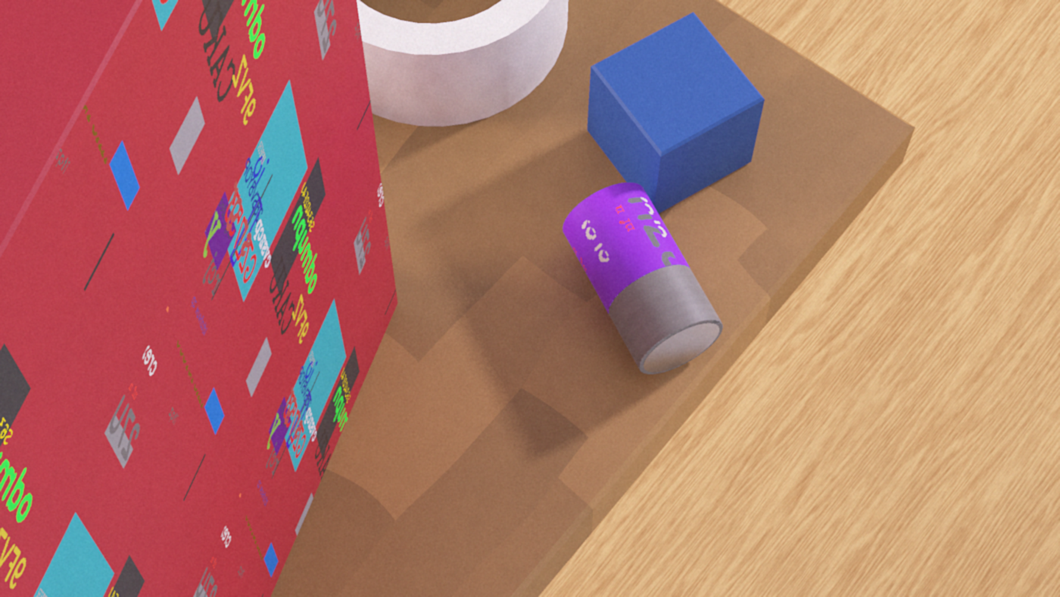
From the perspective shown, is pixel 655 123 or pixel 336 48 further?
pixel 655 123

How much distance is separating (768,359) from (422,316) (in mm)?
905

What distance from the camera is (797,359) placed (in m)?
1.53

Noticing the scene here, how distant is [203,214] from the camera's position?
1.405 feet

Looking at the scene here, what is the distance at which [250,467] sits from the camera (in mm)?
536

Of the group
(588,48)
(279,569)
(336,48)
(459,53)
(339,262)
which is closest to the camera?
(336,48)

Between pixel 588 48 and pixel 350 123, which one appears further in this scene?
pixel 588 48

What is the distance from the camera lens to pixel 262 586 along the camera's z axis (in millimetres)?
593

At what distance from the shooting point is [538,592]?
635mm

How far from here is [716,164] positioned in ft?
2.20

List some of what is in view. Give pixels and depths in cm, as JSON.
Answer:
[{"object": "battery", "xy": [642, 278], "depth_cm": 62.8}]

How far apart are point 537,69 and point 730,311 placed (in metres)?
0.12

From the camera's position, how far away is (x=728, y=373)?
1.52 m

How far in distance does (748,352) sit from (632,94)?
90.4 cm

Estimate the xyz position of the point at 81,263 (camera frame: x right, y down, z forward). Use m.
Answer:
(-0.091, -0.007, 0.367)

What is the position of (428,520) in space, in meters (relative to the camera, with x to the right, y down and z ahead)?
(-0.035, 0.076, 0.622)

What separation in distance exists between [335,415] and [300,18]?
19.8 centimetres

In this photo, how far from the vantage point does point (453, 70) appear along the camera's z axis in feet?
2.17
